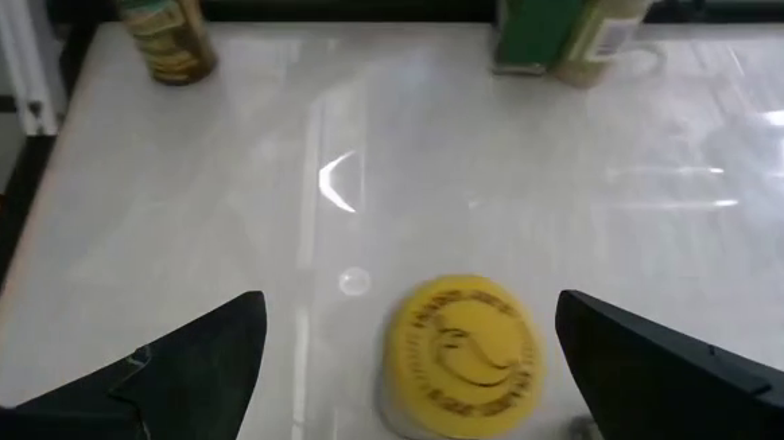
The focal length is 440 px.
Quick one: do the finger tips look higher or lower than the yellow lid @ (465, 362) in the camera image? higher
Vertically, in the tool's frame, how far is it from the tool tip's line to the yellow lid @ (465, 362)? 0.8 inches down
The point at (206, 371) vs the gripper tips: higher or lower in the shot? lower
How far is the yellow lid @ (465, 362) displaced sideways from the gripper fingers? 0.6 inches right
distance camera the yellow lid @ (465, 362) about 5.0 inches
